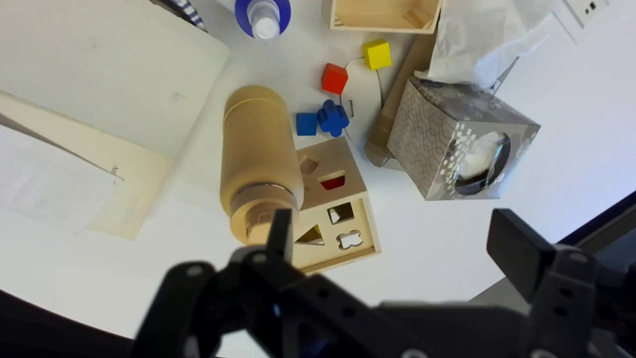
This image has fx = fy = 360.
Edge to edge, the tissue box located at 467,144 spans 168 millimeters.
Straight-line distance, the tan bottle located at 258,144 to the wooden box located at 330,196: 139 millimeters.
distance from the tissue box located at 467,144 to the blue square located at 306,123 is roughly 228 millimeters
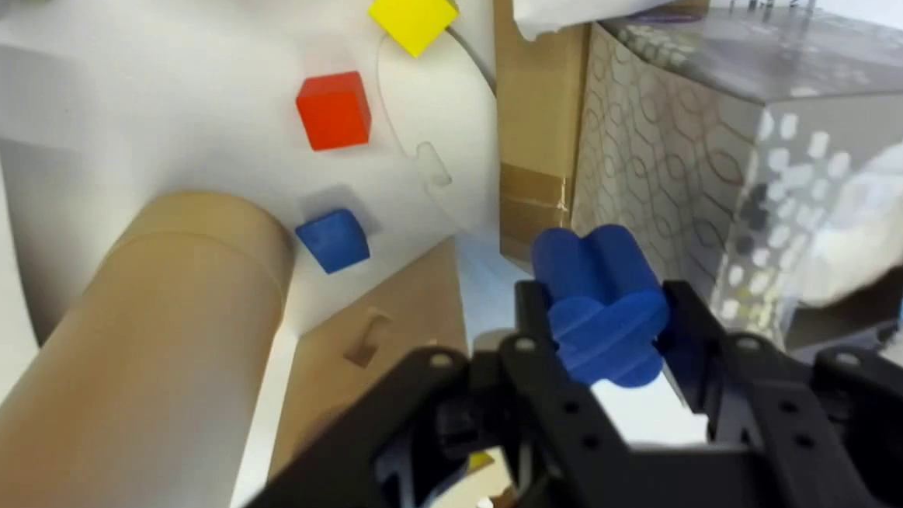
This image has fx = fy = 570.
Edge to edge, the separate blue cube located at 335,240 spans 33 millimeters.
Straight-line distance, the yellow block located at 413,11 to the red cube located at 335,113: 61 millimeters.
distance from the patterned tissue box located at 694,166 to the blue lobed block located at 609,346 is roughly 65 millimeters
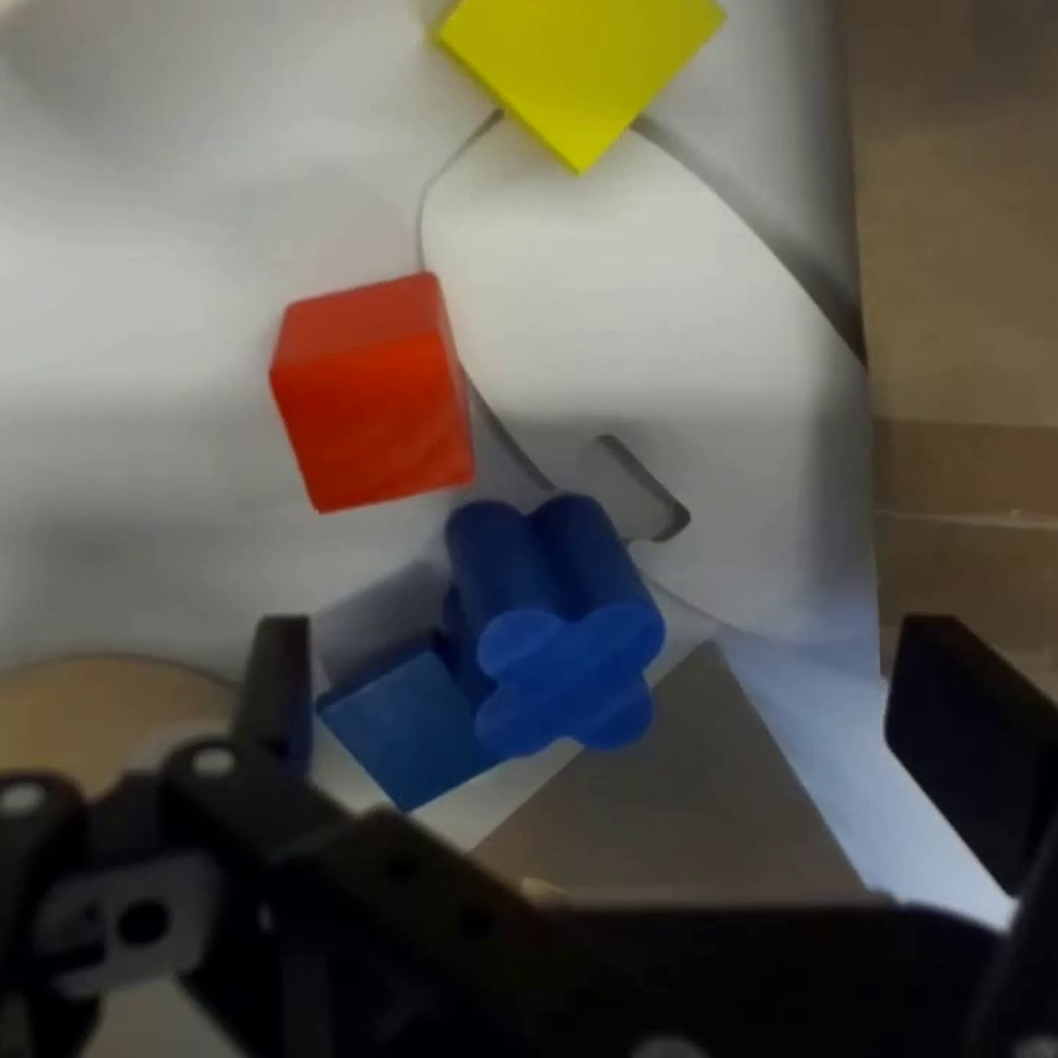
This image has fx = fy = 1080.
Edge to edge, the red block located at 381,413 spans 30 millimeters.
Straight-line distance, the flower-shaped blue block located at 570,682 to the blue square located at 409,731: 46 millimeters.
